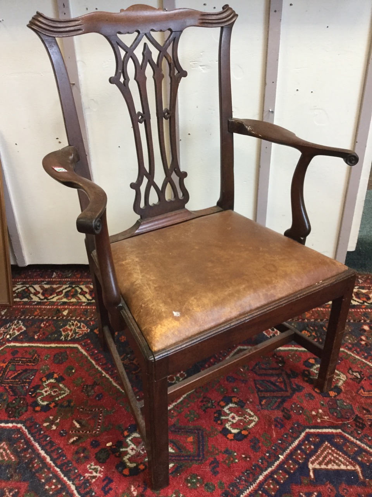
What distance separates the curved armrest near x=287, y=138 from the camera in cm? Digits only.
110.3
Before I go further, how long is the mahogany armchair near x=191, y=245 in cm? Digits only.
98.0
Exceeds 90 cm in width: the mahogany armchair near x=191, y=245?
no
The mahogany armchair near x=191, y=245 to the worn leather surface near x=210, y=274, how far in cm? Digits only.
12.7
